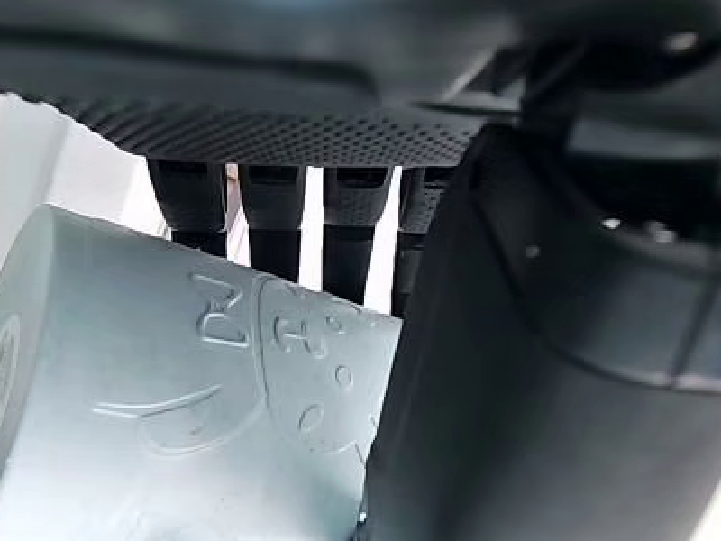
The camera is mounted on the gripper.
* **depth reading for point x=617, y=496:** 5.1 centimetres.
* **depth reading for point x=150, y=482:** 7.8 centimetres.
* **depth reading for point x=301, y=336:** 9.8 centimetres.
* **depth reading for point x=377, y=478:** 6.8 centimetres.
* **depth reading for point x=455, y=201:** 5.6 centimetres.
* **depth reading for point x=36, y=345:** 7.1 centimetres.
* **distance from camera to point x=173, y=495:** 7.9 centimetres.
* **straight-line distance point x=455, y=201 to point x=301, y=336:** 5.1 centimetres.
